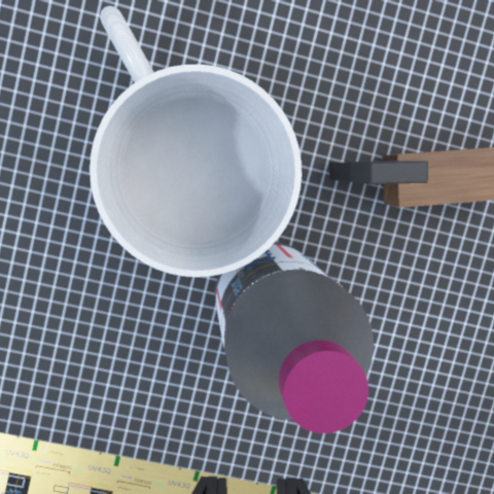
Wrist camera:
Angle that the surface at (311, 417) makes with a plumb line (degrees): 90°
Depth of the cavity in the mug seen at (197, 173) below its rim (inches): 3.1 inches
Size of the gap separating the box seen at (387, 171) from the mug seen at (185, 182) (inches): 1.2 inches
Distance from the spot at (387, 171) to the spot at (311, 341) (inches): 3.9 inches
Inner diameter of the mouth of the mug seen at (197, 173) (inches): 3.5 inches
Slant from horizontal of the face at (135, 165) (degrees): 0°
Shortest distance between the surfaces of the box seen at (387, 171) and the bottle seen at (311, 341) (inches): 1.8 inches
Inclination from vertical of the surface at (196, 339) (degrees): 90°
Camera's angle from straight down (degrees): 10°
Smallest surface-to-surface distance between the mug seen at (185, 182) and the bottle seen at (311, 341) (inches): 0.2 inches
